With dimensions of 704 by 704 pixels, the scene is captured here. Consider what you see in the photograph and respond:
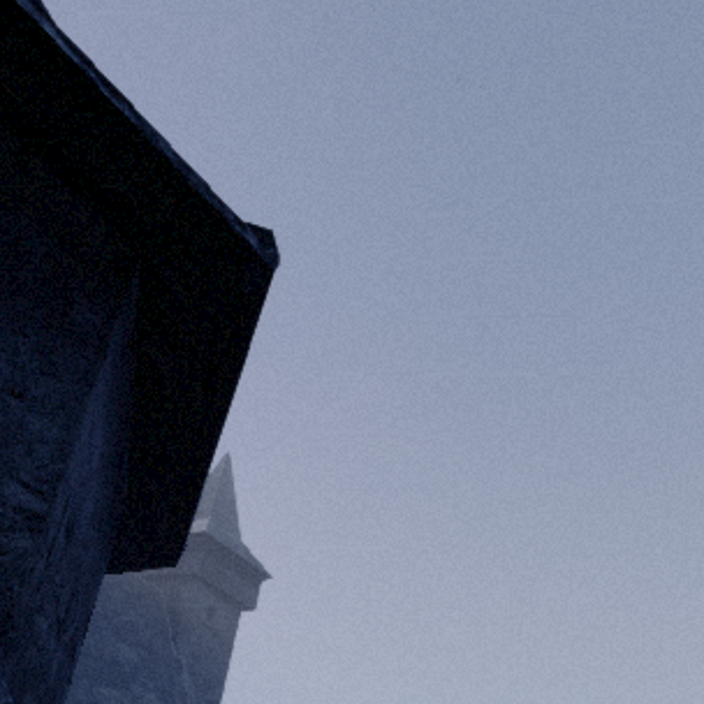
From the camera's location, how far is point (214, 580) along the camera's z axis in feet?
87.3

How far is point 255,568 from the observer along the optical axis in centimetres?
2846

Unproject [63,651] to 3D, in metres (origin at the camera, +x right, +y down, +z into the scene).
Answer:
(-1.90, 1.97, 4.40)

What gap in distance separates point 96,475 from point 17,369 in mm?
1250

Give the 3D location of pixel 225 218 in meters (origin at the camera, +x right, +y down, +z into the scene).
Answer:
(-0.58, -0.56, 3.35)

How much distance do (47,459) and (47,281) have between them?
2.70 feet

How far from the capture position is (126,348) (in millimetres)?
4066

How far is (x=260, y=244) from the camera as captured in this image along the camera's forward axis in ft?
11.6

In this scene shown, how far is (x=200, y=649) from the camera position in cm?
2559

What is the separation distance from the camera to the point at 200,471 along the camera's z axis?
5.02 metres

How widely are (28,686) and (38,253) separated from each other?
2166 mm

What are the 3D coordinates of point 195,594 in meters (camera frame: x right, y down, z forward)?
(-5.84, 9.04, 26.15)

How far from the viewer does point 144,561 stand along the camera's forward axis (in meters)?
6.48

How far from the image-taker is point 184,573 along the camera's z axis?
26026 mm

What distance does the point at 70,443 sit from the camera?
3084 mm
